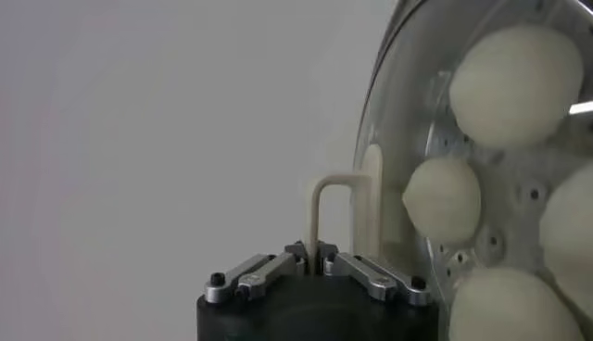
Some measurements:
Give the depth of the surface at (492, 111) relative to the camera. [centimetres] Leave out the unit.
18.0
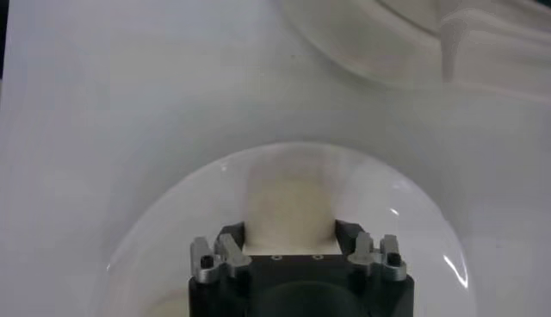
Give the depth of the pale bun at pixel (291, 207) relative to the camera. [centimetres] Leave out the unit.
22.9
